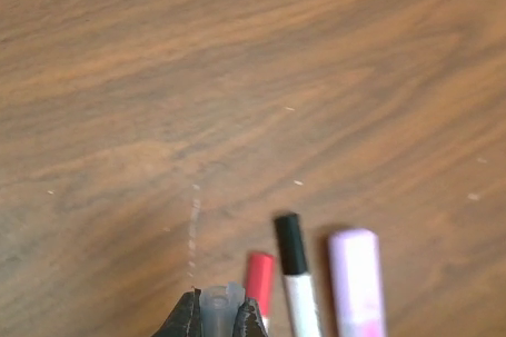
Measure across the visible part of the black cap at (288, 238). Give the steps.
Physical span ~ 3.1 cm
Edges: (284, 212), (296, 275)
Apparent span = sqrt((296 - 284)**2 + (275 - 212)**2) = 64 px
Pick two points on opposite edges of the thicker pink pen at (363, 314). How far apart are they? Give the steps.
Physical span ~ 2.5 cm
Edges: (336, 317), (384, 312)
Apparent span = sqrt((384 - 336)**2 + (317 - 312)**2) = 48 px
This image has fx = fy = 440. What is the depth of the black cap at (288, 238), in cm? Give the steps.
Depth = focal length * physical span / apparent span = 440 * 3.1 / 64 = 21.3 cm
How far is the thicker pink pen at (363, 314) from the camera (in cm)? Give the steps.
Depth = focal length * physical span / apparent span = 440 * 2.5 / 48 = 22.9 cm
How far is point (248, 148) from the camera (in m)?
0.215
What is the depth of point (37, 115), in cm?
19.3
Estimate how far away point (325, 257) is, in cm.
22.8
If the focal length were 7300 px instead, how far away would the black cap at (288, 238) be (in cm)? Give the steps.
Depth = focal length * physical span / apparent span = 7300 * 3.1 / 64 = 353.6 cm
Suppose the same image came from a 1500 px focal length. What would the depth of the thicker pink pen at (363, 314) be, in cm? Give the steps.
Depth = focal length * physical span / apparent span = 1500 * 2.5 / 48 = 78.1 cm
